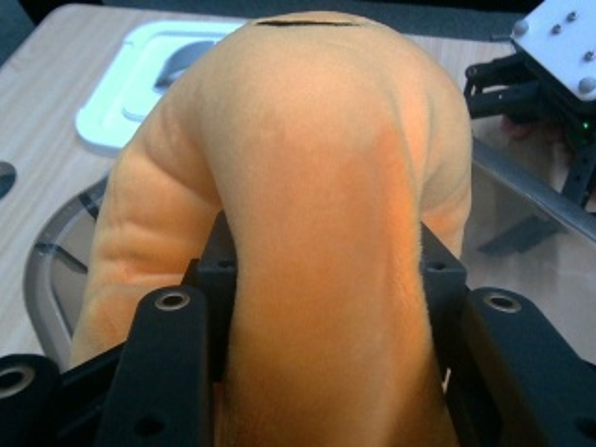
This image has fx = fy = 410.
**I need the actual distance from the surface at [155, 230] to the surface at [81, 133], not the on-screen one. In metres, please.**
That's roughly 0.293 metres.

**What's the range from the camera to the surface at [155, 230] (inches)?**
Depth: 4.4 inches.

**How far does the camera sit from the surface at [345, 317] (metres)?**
About 0.074 metres.

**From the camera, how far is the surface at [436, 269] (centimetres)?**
Roughly 8.3 centimetres.

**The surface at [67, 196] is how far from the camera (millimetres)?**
Its depth is about 316 millimetres.

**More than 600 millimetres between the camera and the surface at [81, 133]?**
no

